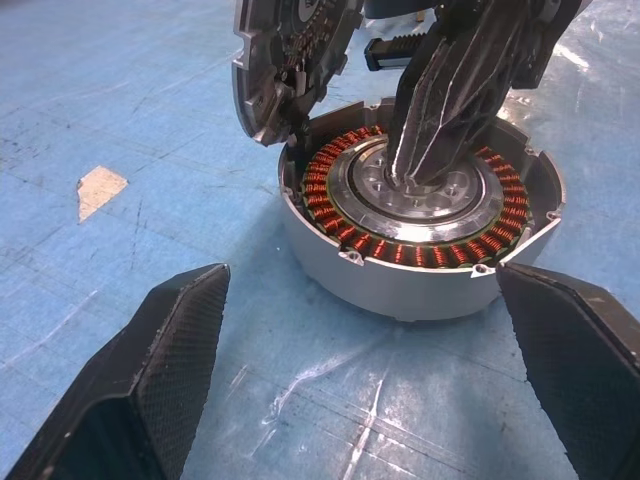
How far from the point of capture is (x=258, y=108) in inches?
4.07

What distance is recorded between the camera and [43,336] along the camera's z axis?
12.8cm

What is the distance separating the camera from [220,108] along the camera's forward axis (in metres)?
0.23

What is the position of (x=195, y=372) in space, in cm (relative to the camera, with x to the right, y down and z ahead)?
(-2.6, 2.6, 7.9)

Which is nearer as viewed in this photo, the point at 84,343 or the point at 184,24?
the point at 84,343

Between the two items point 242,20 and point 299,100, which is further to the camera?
point 299,100

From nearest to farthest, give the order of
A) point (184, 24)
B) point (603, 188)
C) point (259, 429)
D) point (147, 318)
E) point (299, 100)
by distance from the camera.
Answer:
point (147, 318) → point (259, 429) → point (299, 100) → point (603, 188) → point (184, 24)

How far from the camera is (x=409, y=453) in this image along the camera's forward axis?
10.4 cm

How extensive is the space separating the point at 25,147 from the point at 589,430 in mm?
258

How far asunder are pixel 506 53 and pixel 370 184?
55mm

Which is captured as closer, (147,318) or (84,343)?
(147,318)

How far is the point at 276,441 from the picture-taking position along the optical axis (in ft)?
0.35

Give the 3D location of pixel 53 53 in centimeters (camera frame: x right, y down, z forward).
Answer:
(-19.8, -14.0, 28.4)

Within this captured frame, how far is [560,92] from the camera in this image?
0.23 metres

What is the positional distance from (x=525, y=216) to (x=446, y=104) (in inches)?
1.70

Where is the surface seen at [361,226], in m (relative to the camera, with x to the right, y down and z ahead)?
(0.012, -0.005, 0.121)

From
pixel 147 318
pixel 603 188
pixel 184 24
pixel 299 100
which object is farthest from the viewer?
pixel 184 24

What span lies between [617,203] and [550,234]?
3.15 inches

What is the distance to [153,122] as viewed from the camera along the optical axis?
0.713 ft

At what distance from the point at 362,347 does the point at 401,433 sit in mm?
27

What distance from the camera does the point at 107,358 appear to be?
0.203 feet

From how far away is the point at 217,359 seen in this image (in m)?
0.12

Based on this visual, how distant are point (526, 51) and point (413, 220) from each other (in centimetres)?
6.3
